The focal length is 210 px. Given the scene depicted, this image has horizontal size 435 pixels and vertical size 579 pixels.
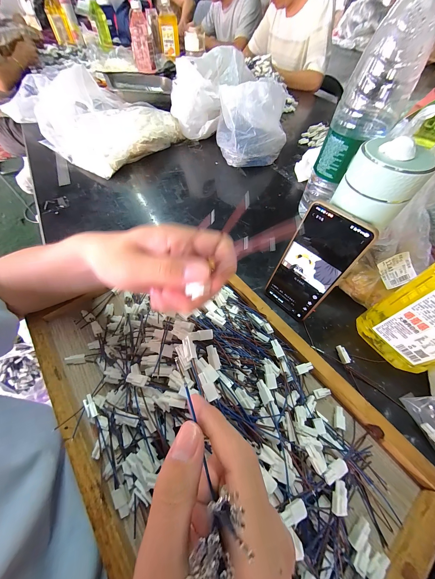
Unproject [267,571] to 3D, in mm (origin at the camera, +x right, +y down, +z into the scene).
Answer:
(21, 120, 89)

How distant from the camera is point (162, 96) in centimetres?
72.7

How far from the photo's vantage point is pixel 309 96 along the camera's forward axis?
42.87 inches

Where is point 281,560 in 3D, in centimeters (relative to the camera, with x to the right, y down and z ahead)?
(2.9, 12.3, 9.4)

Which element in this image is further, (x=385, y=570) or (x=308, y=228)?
(x=308, y=228)

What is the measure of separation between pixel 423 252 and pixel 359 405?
0.723 feet

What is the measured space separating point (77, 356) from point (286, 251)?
328mm

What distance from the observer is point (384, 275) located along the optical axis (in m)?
0.306

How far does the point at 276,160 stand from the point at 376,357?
593 millimetres

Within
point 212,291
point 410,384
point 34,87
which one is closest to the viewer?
point 212,291

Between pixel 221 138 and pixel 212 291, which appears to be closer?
pixel 212 291

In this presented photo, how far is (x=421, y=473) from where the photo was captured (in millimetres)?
224

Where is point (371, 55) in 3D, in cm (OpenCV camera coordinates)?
(20.5, -31.3, 27.7)

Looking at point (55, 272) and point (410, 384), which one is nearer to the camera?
point (55, 272)

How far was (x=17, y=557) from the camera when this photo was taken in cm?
16.7

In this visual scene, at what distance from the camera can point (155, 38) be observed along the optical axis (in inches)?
53.04

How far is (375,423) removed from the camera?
0.245 m

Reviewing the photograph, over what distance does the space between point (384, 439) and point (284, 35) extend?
1.792 m

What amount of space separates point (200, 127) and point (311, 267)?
2.127 feet

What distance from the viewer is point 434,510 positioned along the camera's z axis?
0.206 meters

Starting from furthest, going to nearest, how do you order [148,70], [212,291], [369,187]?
[148,70] → [369,187] → [212,291]

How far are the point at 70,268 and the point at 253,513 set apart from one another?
0.818 ft
